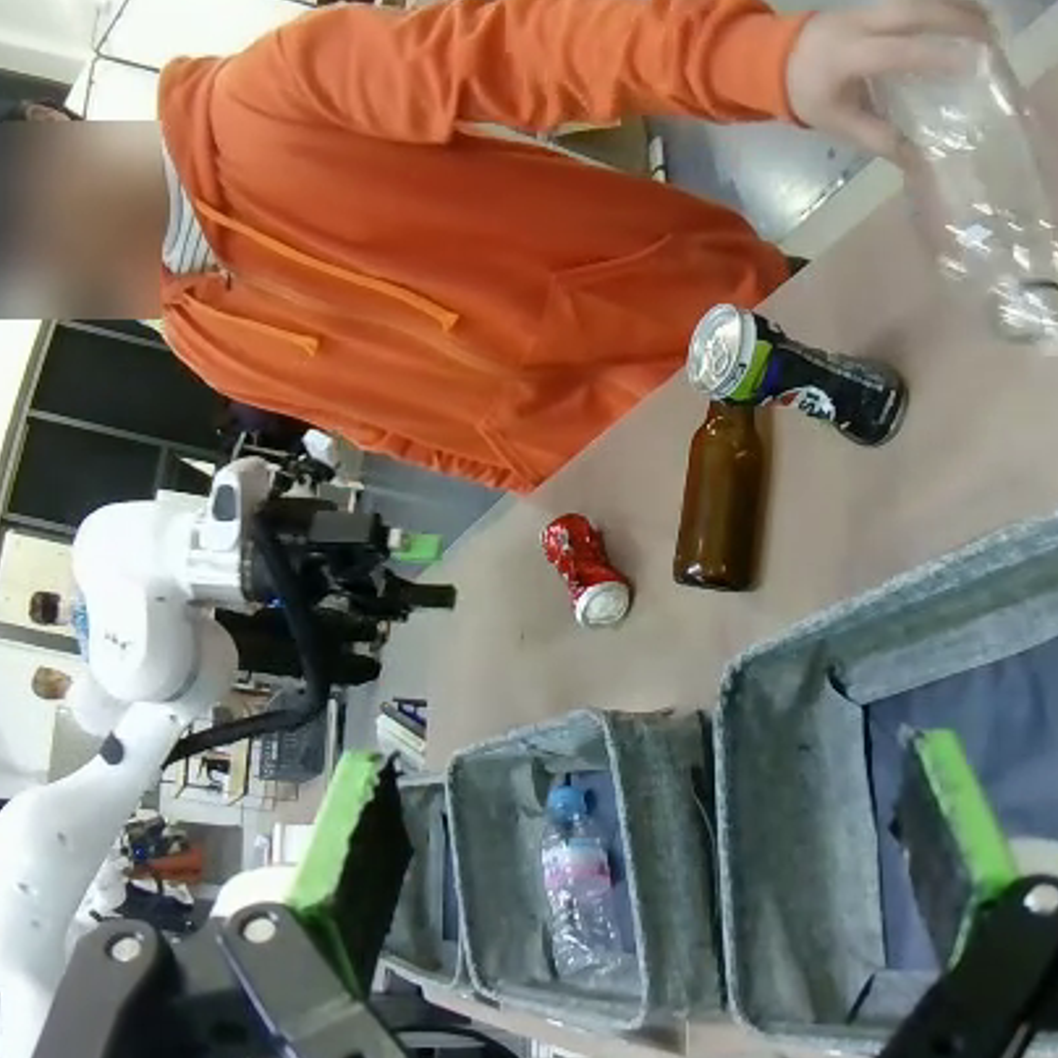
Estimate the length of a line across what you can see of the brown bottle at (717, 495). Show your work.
Actual span ~ 5.7 cm
Edges: (683, 490), (761, 502)
Span in the image = sqrt((761 - 683)**2 + (502 - 490)**2) = 79 px
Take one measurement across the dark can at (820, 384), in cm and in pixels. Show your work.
Actual span ~ 13.8 cm
Edges: (693, 342), (902, 412)
Span in the image = sqrt((902 - 693)**2 + (412 - 342)**2) = 220 px
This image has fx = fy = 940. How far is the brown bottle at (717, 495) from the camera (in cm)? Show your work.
Depth = focal length * actual span / span in the image = 940 * 5.7 / 79 = 67.8 cm
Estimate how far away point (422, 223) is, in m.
0.815
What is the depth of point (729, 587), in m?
0.672
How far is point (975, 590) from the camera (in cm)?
43.2
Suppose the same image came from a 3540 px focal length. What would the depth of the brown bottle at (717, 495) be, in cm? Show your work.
Depth = focal length * actual span / span in the image = 3540 * 5.7 / 79 = 255.4 cm
